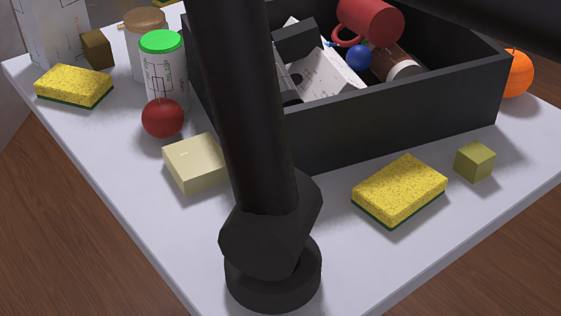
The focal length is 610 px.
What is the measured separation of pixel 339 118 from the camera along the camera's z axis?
0.792 metres

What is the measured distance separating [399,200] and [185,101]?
0.370m

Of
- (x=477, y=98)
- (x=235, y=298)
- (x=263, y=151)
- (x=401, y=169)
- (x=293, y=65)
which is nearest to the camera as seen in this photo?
(x=263, y=151)

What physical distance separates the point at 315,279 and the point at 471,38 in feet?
1.514

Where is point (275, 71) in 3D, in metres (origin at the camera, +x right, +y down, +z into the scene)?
(-0.004, -0.076, 0.534)

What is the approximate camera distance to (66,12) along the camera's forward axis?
3.314 ft

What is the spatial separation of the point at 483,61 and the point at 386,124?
6.32 inches

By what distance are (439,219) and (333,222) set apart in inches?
5.40

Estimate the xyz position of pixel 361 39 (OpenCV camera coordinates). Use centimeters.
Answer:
(12.9, -18.9, 96.6)

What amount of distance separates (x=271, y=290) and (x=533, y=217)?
1.307 m

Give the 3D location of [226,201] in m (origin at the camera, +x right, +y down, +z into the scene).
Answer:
(-0.071, 0.058, 0.807)

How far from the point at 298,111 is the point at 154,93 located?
265 millimetres

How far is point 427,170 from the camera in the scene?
81.0cm

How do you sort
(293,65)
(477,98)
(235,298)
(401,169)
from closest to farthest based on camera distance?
1. (235,298)
2. (401,169)
3. (477,98)
4. (293,65)

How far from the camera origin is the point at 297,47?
90.2cm

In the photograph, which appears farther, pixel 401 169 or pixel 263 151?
pixel 401 169

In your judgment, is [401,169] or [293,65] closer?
[401,169]

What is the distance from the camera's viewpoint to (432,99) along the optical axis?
0.838m

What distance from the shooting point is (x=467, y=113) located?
886 millimetres

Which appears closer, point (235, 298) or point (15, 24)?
point (235, 298)

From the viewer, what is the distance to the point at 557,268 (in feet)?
5.258

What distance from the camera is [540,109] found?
0.954m

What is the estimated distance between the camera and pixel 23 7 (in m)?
0.972
